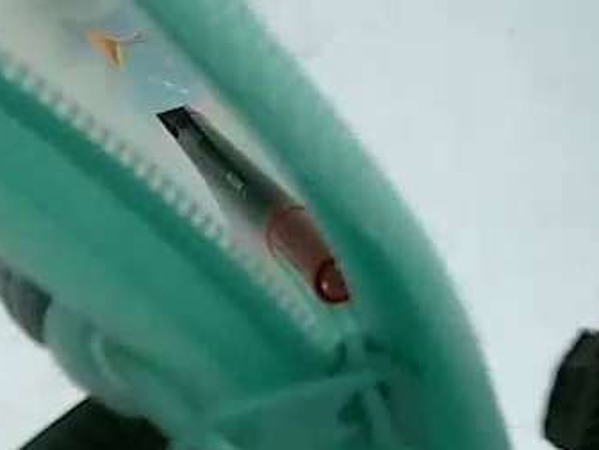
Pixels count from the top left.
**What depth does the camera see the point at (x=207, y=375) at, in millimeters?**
That's 94mm.

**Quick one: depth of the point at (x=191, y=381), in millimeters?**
About 94mm from the camera.

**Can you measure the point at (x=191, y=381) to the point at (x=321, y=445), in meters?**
0.02m or so.

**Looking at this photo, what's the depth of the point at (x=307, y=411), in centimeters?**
The point at (x=307, y=411) sits about 10cm away.

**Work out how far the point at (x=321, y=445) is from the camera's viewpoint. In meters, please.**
The point at (x=321, y=445) sits about 0.10m away.

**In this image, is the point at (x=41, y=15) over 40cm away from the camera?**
No

